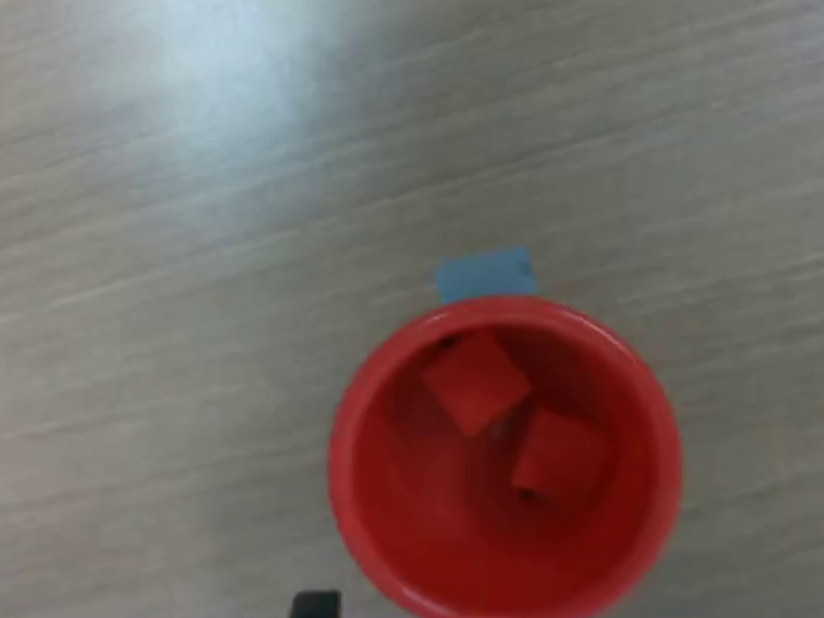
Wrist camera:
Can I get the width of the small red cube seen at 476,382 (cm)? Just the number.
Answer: 2.7
